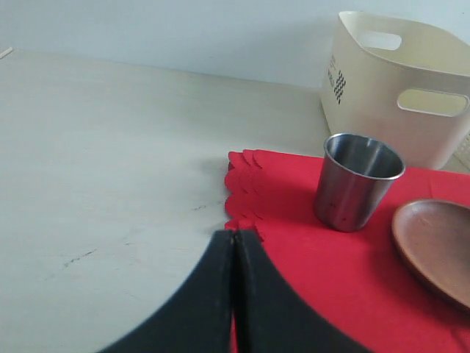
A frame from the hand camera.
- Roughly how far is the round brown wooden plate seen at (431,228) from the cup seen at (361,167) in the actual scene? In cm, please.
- In the real scene, the round brown wooden plate seen at (431,228) and the cup seen at (361,167) are separated by 10 cm, point to point.
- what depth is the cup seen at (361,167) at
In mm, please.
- The range from the camera to the cup seen at (361,167) is 370 mm.
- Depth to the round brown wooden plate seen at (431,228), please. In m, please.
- The z-distance from the camera to the round brown wooden plate seen at (431,228) is 0.37 m.
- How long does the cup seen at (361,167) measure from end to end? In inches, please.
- Judging from the image, the cup seen at (361,167) is about 4 in long.
